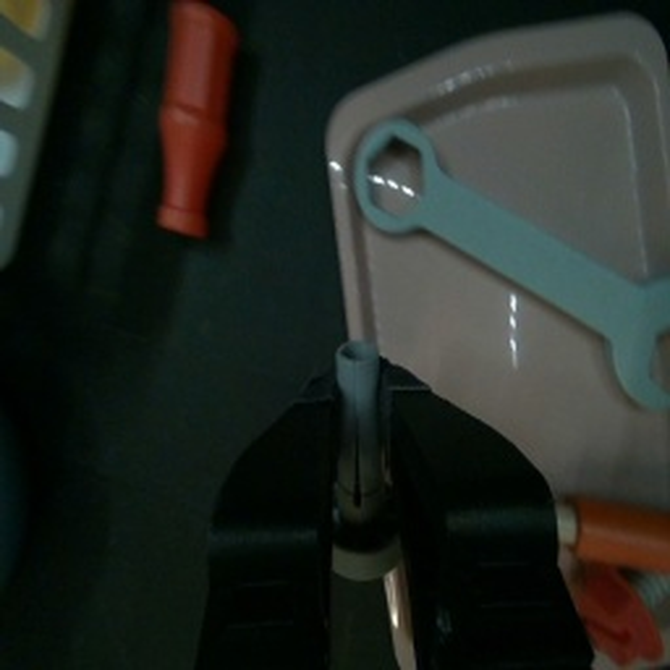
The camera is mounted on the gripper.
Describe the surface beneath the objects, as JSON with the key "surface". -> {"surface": "dark, nearly black surface"}
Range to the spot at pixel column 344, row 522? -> About 0.117 m
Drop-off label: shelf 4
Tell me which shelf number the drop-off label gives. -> The drop-off label gives shelf 4.
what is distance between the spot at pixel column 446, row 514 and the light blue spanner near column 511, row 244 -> About 0.111 m
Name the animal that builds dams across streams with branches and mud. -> The beaver.
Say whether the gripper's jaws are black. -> Yes, they are black.
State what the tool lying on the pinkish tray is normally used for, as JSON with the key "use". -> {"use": "turning nuts and bolts"}
